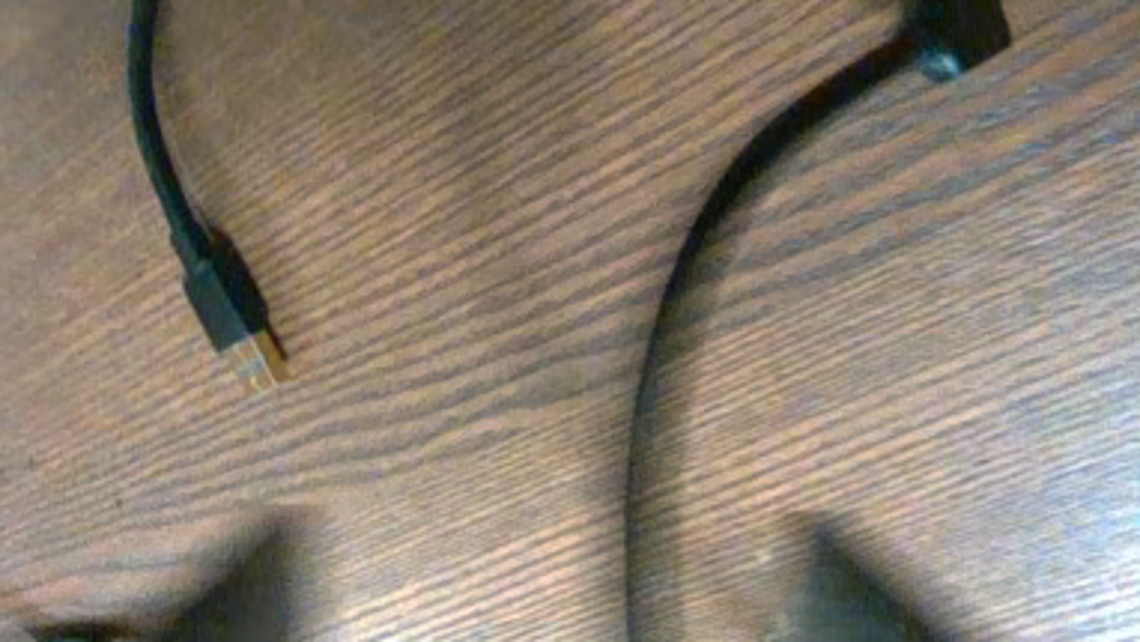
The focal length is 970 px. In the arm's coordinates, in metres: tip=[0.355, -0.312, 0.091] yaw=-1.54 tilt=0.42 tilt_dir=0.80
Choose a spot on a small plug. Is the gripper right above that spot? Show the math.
Small plug: pixel (956, 13)
Spot straight below the gripper: (705, 316)
Error right in the picture ≈ 0.042 m
Error up in the picture ≈ 0.058 m
Picture right, in the arm's axes = (cos(yaw), sin(yaw)) = (cos(-1.54), sin(-1.54)) = (0.031, -1.000)
Picture up, in the arm's axes = (-sin(yaw), cos(yaw)) = (1.000, 0.031)
Move = error right · picture right + error up · picture up = 0.042 · (0.031, -1.000) + 0.058 · (1.000, 0.031) = (0.059, -0.040) m
Goal = tip + move = (0.355, -0.312) + (0.059, -0.040) = (0.414, -0.352) m
Distance to move = √(0.059² + (-0.040)²) = 0.071 m
Lined up (within 0.02 m)? 0.071 ≥ 0.02, so no
